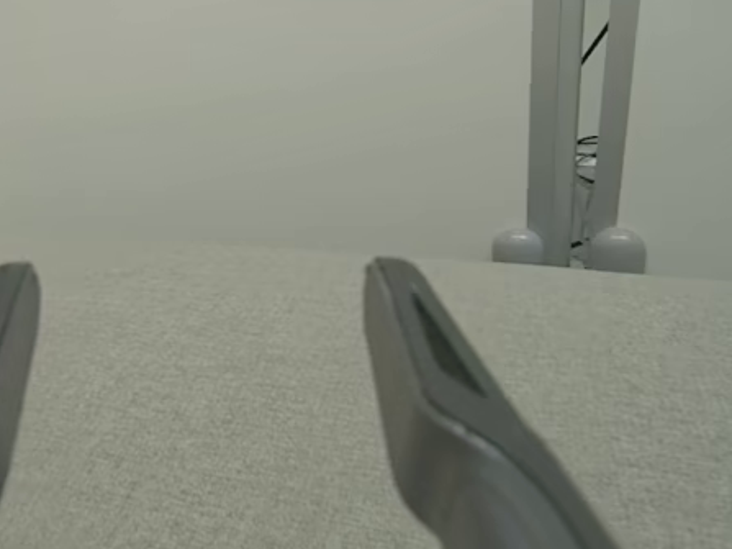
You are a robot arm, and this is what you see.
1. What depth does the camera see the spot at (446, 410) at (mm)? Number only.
84
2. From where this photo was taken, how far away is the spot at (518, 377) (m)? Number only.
0.311
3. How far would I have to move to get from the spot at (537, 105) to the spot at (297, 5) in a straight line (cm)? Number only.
19.9
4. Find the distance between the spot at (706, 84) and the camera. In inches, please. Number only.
24.4
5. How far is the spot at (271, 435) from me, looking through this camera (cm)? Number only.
27.8
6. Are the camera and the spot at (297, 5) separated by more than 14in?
Yes
